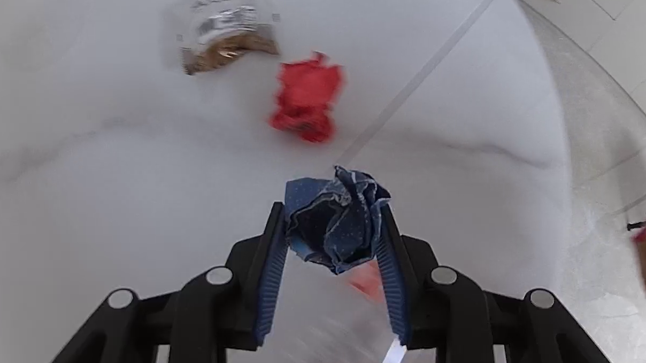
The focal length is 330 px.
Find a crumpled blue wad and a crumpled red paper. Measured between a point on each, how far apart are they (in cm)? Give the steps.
Crumpled blue wad: pixel (336, 223), depth ≈ 10.5 cm
Crumpled red paper: pixel (308, 101), depth ≈ 23.7 cm
Offset in the image plane ≈ 5.7 cm
Depth offset = 23.7 - 10.5 = 13.2 cm
Total distance = √(offset in the image plane² + depth offset²) = √(5.7² + 13.2²) = 14.4 cm
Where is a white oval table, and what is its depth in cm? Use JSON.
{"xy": [69, 217], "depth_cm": 21.6}
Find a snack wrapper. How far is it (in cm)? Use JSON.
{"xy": [223, 28], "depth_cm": 27.6}
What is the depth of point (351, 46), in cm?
31.8
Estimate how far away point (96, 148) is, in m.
0.247
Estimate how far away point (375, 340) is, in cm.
20.5
